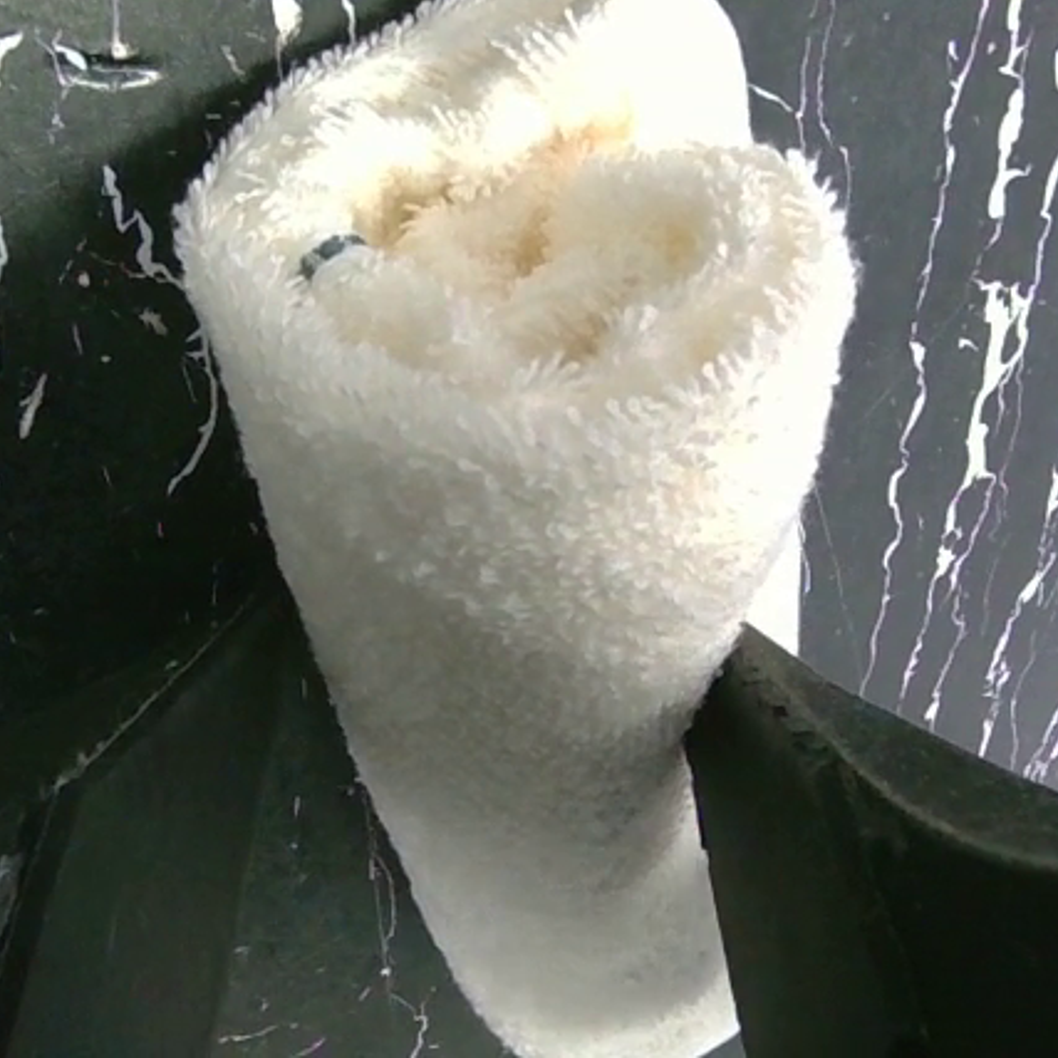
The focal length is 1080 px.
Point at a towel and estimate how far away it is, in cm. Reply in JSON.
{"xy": [524, 278], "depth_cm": 10.7}
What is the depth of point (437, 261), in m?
0.108
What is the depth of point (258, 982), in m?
0.183
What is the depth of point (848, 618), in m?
0.275
